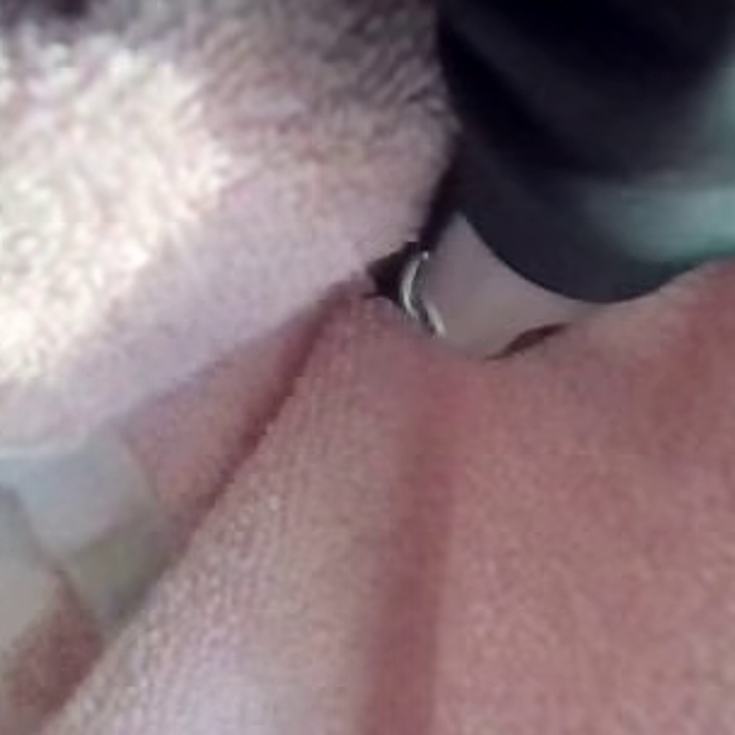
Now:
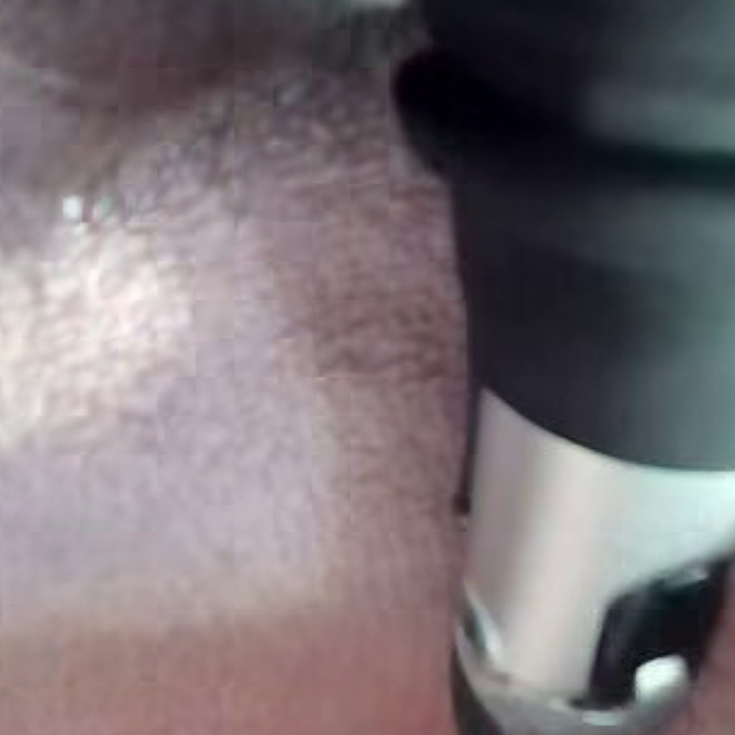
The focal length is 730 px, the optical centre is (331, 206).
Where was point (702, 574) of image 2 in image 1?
moved
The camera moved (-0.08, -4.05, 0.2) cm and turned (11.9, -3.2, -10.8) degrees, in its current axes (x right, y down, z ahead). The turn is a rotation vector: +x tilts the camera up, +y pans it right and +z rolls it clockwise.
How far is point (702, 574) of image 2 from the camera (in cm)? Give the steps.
Same point in image 1: it moved, so can't triangulate
Depth ≈ 5.4 cm
